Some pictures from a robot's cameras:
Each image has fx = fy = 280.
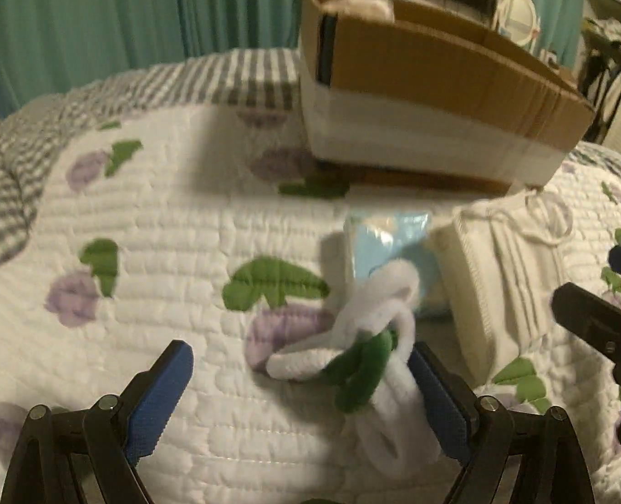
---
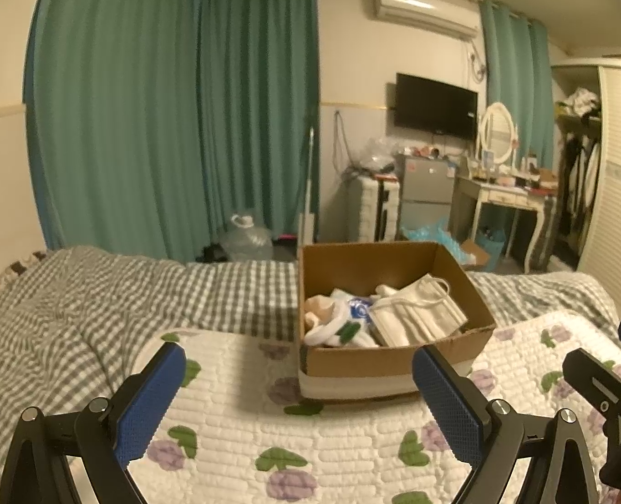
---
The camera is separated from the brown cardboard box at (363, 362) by 240 mm.
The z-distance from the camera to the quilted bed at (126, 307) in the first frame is 123 mm.
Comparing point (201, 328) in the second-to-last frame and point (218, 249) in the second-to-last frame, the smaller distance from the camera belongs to point (201, 328) in the second-to-last frame.
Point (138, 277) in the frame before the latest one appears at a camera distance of 131 mm.
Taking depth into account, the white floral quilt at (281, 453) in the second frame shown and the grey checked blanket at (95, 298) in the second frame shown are 435 mm apart.
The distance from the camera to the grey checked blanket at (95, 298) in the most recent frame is 410 mm.
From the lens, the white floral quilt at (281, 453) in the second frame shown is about 232 mm away.
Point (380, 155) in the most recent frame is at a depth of 1702 mm.
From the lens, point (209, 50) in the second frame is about 1632 mm away.
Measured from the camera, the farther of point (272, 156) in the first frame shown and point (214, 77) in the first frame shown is point (214, 77) in the first frame shown.
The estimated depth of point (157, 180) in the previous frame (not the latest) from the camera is 162 mm.
